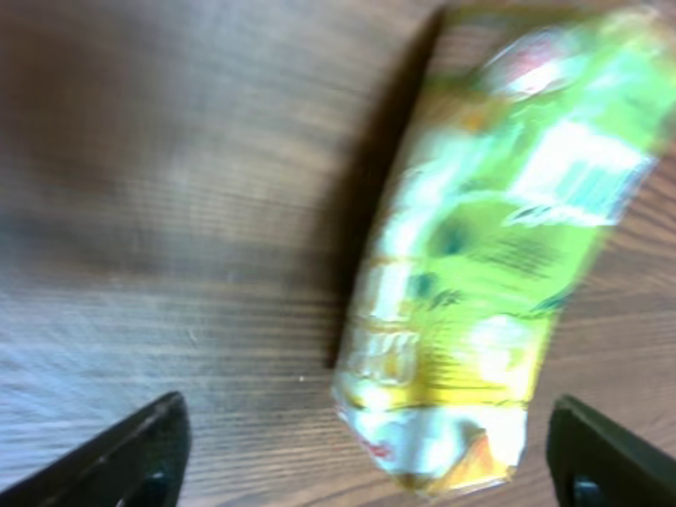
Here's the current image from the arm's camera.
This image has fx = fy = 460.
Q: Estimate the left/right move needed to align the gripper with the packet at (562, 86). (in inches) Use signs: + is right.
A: +1.7
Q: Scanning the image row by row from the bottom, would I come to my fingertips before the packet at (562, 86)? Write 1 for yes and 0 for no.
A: 1
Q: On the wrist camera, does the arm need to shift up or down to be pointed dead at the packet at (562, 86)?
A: up
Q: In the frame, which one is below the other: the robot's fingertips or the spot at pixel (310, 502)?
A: the spot at pixel (310, 502)
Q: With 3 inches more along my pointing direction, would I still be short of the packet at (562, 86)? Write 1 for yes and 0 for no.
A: 0
